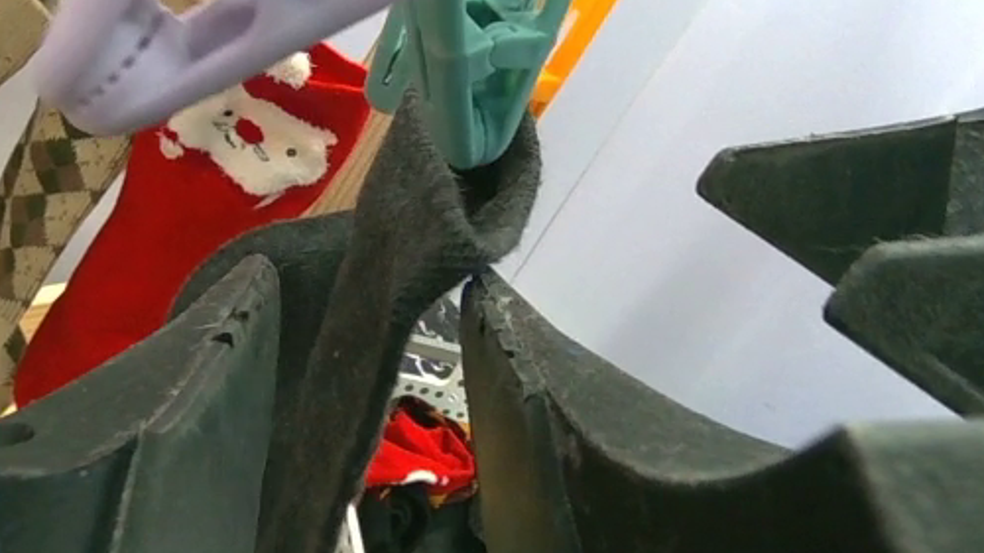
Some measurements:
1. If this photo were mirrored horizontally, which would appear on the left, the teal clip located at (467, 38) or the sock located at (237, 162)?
the teal clip
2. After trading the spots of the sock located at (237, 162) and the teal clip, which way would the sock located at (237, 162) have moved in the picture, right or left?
right
